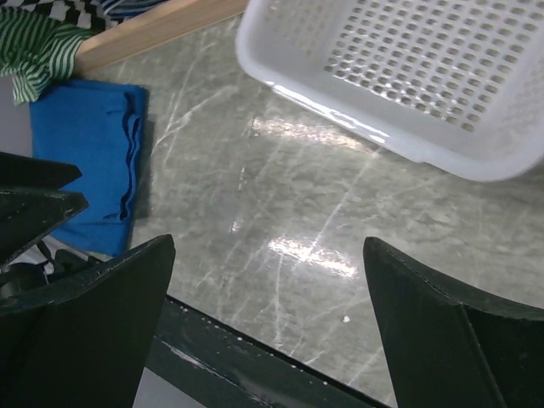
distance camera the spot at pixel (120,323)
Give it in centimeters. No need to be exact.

10

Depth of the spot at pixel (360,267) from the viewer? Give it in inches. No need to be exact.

14

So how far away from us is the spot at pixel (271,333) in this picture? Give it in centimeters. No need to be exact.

42

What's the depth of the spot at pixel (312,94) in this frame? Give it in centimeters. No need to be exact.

28

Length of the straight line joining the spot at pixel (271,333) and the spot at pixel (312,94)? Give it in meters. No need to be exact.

0.29

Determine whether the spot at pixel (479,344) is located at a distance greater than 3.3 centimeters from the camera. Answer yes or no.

Yes

